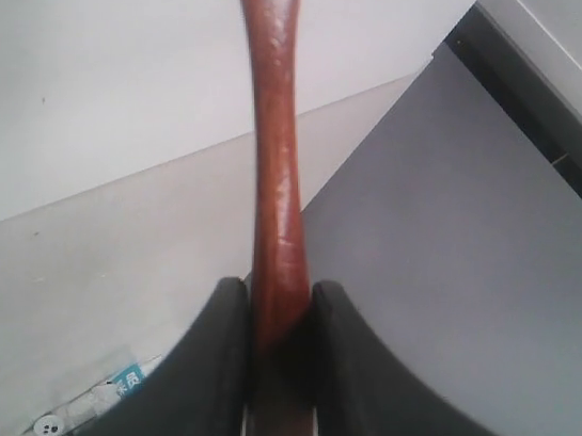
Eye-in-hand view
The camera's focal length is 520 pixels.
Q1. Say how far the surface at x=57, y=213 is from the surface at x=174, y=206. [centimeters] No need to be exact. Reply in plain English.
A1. The Euclidean distance from the surface at x=57, y=213 to the surface at x=174, y=206 measures 14 centimeters.

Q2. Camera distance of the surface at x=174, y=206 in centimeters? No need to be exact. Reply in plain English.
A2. The surface at x=174, y=206 has a depth from the camera of 55 centimeters.

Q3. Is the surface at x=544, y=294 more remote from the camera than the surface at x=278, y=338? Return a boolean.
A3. True

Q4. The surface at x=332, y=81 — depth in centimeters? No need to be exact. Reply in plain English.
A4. The surface at x=332, y=81 is at a depth of 53 centimeters.

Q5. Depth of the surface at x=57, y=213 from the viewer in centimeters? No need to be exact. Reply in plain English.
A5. Looking through the camera, the surface at x=57, y=213 is about 42 centimeters away.

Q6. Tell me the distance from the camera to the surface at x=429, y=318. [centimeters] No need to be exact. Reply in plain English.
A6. The picture puts the surface at x=429, y=318 at a depth of 101 centimeters.

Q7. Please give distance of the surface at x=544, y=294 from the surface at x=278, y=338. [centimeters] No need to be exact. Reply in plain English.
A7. Straight-line distance, the surface at x=544, y=294 to the surface at x=278, y=338: 94 centimeters.

